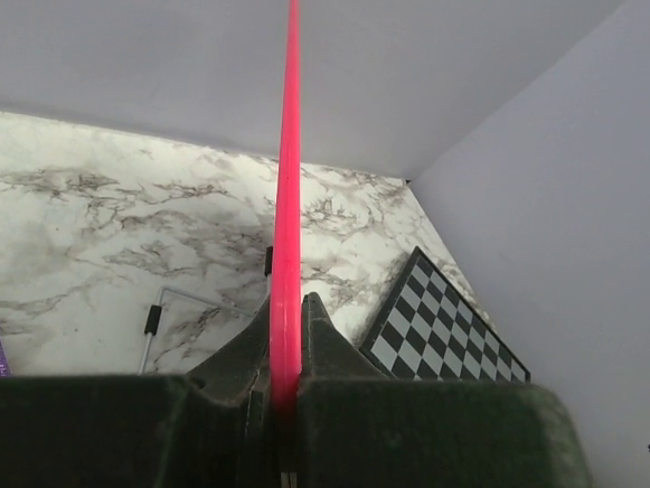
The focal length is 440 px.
(1) Work out how far the spot at (x=48, y=114) is from the camera's viewpoint. No need to be exact.
Solution: Approximately 447 mm
(2) Work out how far the spot at (x=585, y=423) is from the camera's viewpoint. No need to be exact.
Solution: Approximately 817 mm
(3) Work out how far the spot at (x=420, y=256) is from the camera's viewpoint. No need to be exact.
Solution: Approximately 774 mm
(4) Work out how far the spot at (x=330, y=36) is from the camera's viewpoint. No need to be exact.
Solution: Approximately 529 mm
(5) Work out how far the spot at (x=111, y=217) is from the camera's viewpoint. No need to be exact.
Solution: Approximately 426 mm
(6) Work out how far the spot at (x=446, y=339) is from the camera's viewpoint. No need to be exact.
Solution: Approximately 674 mm
